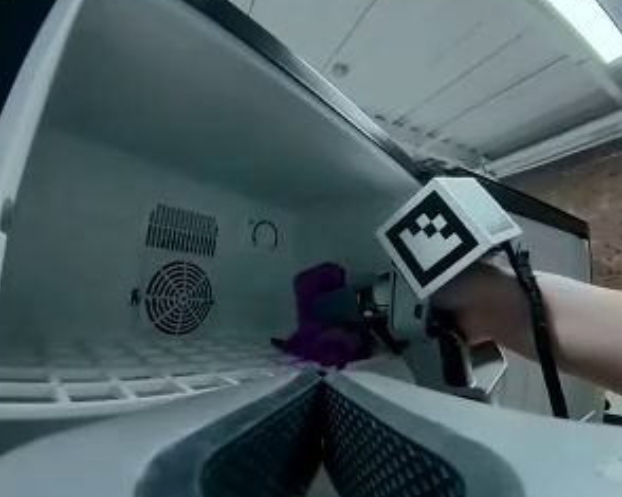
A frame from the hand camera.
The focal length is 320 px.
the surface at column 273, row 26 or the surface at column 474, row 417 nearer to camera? Of the two, the surface at column 273, row 26 and the surface at column 474, row 417, the one nearest the camera is the surface at column 474, row 417.
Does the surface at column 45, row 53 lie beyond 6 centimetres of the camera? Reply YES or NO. YES
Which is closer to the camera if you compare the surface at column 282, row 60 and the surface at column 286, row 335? For the surface at column 282, row 60 versus the surface at column 286, row 335, closer to the camera is the surface at column 282, row 60.
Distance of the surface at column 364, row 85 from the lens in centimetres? The scene depth at the surface at column 364, row 85 is 259.0 centimetres.
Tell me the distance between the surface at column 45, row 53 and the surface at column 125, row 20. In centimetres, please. The estimated distance from the surface at column 125, row 20 to the surface at column 45, row 53 is 5.4 centimetres.
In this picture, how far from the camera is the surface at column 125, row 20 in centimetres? The surface at column 125, row 20 lies at roughly 12.1 centimetres from the camera.
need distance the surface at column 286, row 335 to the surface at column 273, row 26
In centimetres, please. The Euclidean distance from the surface at column 286, row 335 to the surface at column 273, row 26 measures 228.9 centimetres.
